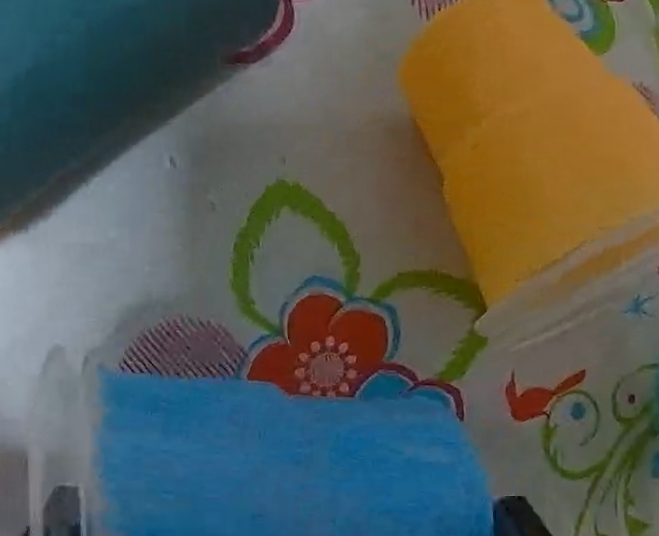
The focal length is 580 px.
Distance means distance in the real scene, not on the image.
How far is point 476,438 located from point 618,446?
2.12 inches

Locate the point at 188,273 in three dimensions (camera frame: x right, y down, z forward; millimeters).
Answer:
(-37, 1, 148)

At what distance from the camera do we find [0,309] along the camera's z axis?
0.14 meters

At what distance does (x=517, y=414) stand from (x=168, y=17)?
14.2 cm

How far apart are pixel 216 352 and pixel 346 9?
0.12m

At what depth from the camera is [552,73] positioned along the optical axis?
11.9cm

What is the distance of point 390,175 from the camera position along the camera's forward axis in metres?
0.17

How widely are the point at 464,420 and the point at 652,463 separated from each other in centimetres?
7.6

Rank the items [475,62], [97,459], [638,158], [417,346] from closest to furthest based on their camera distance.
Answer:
[97,459] < [638,158] < [475,62] < [417,346]

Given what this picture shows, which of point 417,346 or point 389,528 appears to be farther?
point 417,346

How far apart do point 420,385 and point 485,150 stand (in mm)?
66

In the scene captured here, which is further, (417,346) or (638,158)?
(417,346)

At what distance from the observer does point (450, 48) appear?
5.21 inches

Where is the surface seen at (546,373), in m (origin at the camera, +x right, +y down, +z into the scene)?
(0.066, 0.030, 0.163)

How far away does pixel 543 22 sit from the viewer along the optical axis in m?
0.13

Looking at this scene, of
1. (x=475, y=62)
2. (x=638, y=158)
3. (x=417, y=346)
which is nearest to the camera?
(x=638, y=158)

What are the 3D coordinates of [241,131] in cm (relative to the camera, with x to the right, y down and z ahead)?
(-2.5, -4.0, 16.2)

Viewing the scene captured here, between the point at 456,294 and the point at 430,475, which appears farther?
the point at 456,294

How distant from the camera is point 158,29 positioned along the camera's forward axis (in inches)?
4.80

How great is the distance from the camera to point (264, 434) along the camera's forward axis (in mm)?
82

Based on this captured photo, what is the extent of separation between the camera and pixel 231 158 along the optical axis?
0.16 meters

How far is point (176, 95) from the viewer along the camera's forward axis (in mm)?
146
